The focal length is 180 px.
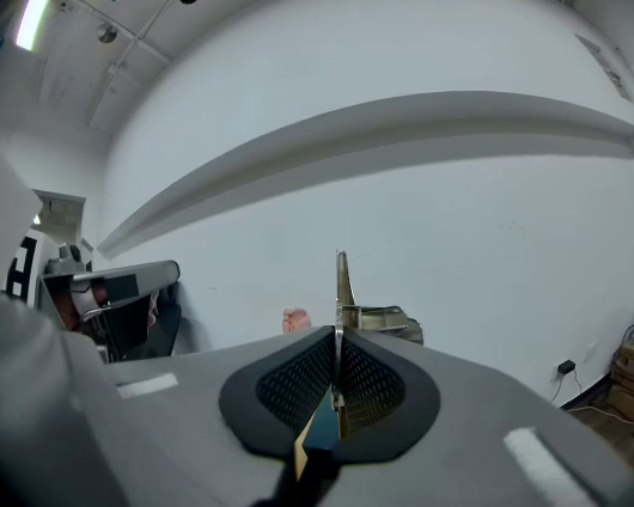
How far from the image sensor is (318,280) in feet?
2.141

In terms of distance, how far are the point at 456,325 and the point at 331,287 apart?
0.463m

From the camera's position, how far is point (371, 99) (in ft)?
1.327

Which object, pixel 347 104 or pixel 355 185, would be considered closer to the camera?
pixel 347 104

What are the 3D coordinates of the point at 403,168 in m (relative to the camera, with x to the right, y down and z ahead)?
(0.296, -0.297, 0.540)

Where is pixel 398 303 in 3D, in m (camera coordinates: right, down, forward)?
(0.272, 0.171, 0.560)

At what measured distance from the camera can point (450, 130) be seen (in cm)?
46.9

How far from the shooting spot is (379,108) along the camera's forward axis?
1.422ft

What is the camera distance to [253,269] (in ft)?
2.461

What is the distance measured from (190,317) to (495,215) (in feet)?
4.909

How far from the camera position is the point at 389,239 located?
566 mm

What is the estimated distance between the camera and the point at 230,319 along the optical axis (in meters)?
0.807

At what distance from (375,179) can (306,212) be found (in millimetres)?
274

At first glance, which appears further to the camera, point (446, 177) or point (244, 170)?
point (244, 170)

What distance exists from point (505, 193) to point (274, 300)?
966 mm

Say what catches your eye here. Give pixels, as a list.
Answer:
- strip [340, 285]

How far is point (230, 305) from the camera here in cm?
80.2
